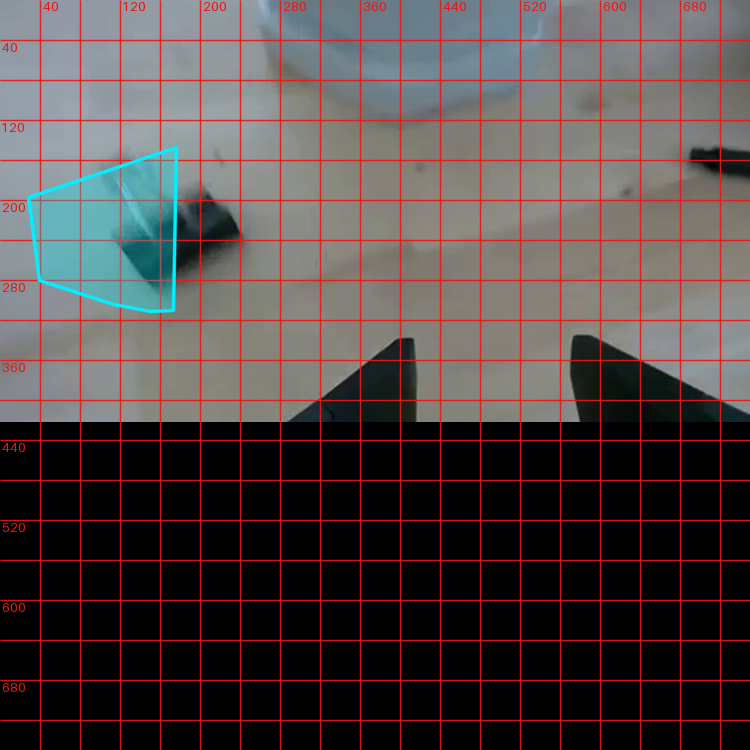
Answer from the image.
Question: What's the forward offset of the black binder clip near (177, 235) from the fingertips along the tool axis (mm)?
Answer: The approach depth from the fingertips to the black binder clip near (177, 235) is about 48 mm.

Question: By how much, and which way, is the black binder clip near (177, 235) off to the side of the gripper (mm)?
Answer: The lateral shift required before the jaws line up with the black binder clip near (177, 235) is 95 mm to the left.

